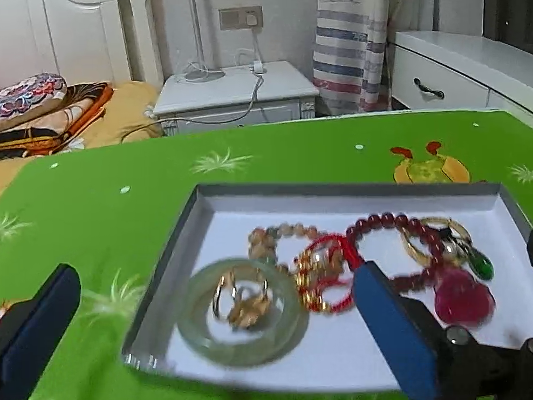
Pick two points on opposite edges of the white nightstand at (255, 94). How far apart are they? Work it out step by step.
Actual size ≈ 52.6 cm
Edges: (155, 107), (315, 87)
Size in pixels = √((315 - 155)² + (107 - 87)²) = 161 px
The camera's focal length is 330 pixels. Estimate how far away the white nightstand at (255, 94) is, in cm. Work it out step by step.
Distance = focal length × actual size / size in pixels = 330 × 52.6 / 161 = 107.8 cm
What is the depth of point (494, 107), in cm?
45.3
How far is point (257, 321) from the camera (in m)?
0.192
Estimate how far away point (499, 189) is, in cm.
22.8
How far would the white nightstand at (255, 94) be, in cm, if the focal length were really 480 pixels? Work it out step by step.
Distance = focal length × actual size / size in pixels = 480 × 52.6 / 161 = 156.8 cm
